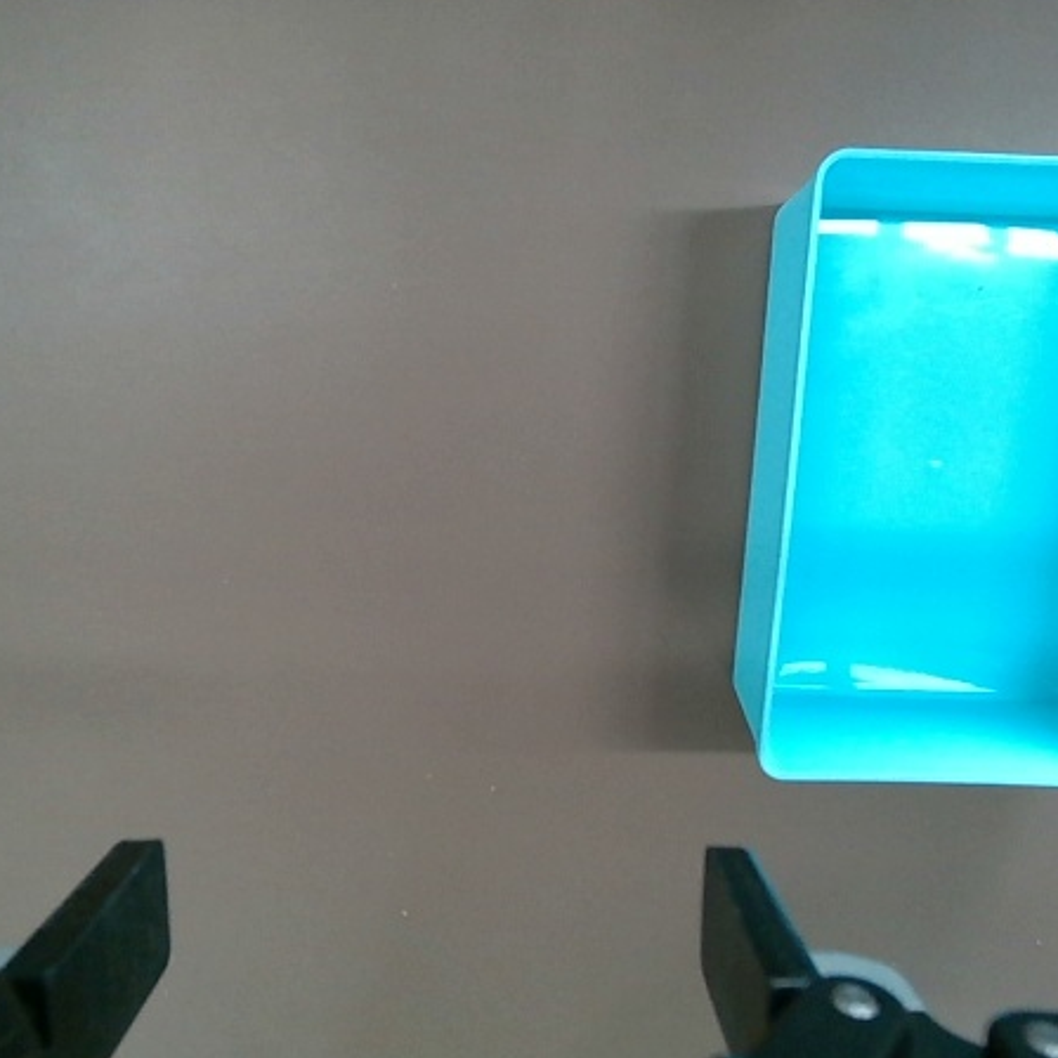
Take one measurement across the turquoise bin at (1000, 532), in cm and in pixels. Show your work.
Actual size ≈ 32.1 cm
Edge pixels: (986, 781), (1010, 156)
Size in the image = sqrt((1010 - 986)^2 + (781 - 156)^2) = 625 px
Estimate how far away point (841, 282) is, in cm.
53.7
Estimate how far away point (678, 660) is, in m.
0.585
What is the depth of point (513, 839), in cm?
61.1
